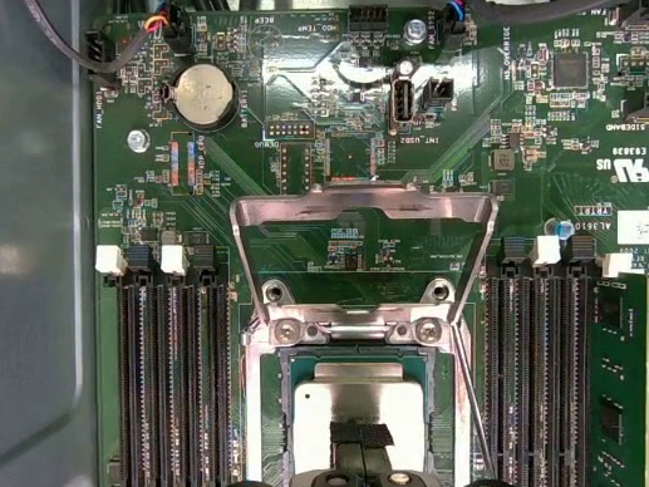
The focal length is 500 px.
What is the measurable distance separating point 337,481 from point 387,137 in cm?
10.9

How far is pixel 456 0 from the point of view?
0.15 metres

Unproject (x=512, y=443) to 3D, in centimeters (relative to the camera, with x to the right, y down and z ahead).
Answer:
(6.4, 6.8, 16.6)

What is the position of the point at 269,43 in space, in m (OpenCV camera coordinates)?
(-0.019, -0.069, 0.171)

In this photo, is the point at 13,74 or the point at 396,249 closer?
the point at 13,74

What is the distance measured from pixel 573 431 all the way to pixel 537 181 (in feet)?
0.28

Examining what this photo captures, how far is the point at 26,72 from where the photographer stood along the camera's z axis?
14.2cm

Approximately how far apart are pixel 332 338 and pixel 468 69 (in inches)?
4.01

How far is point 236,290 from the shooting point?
6.73 inches

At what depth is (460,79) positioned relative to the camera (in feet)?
0.55

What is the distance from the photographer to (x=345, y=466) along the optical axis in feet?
0.42

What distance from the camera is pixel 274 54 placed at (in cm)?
17.1

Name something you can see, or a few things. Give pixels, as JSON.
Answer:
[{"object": "cpu cover", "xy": [362, 205]}]

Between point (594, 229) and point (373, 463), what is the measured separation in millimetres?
108

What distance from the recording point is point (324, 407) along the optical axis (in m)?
0.16

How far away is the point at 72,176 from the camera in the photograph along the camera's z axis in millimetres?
165
